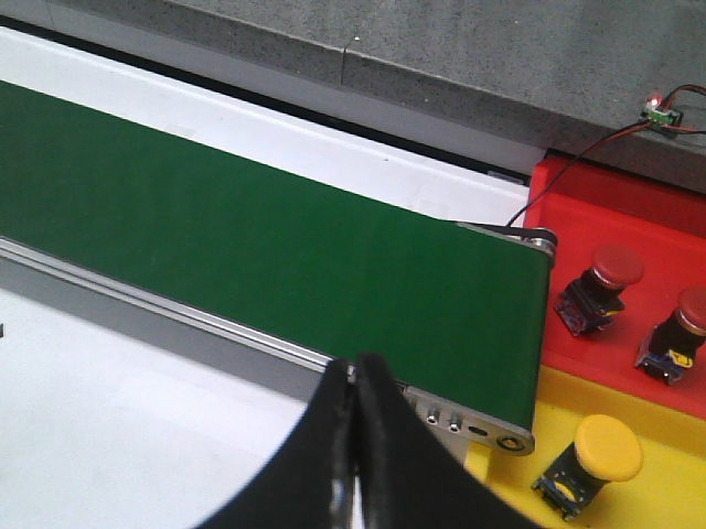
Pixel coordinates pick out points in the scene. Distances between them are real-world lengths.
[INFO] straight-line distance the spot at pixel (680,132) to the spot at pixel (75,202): 50.8 cm
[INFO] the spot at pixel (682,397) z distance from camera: 38.9 cm
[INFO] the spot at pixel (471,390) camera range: 33.2 cm
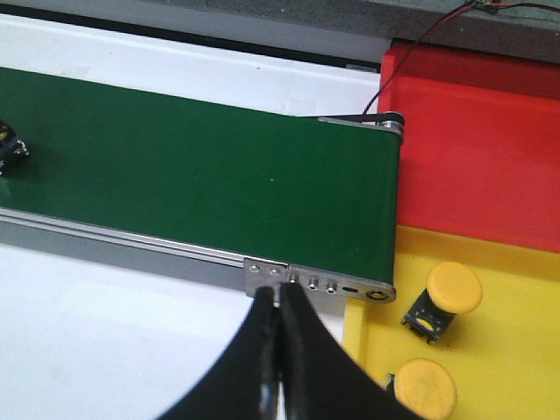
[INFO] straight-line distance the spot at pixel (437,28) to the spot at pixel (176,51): 31.0 cm
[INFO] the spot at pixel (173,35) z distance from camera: 56.6 cm
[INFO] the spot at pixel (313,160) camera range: 37.8 cm
